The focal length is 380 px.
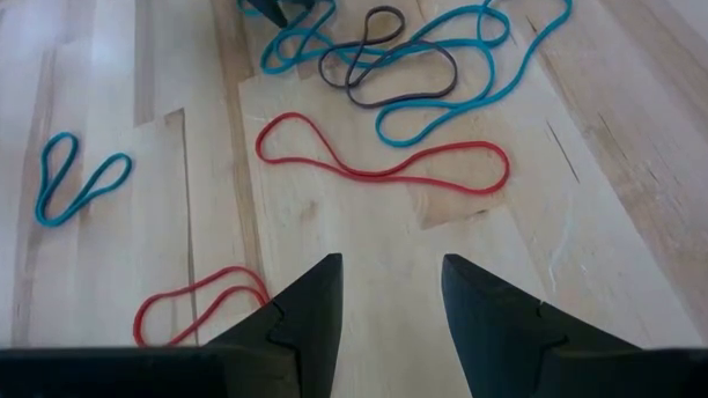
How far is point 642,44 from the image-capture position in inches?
7.47

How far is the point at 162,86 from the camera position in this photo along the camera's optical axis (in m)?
0.282

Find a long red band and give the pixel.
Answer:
(377, 175)

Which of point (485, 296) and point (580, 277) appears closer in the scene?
point (485, 296)

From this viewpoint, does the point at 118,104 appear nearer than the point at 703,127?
No

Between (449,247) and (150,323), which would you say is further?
(150,323)

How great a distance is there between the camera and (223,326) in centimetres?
19.8

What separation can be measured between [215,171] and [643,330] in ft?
0.768

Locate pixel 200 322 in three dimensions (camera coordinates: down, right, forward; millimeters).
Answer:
(67, -83, 203)

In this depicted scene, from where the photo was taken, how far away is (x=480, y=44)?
0.710 ft

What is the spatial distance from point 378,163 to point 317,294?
0.137 meters

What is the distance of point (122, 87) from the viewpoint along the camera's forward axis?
29.6 centimetres

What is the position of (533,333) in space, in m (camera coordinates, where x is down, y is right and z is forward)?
(0.023, 0.030, 0.061)

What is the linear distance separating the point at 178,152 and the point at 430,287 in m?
0.187

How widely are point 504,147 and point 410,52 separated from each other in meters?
0.085

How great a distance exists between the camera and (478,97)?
0.671 feet

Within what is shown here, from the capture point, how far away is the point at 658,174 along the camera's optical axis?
0.166m

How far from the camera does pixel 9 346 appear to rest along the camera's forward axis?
0.233 m
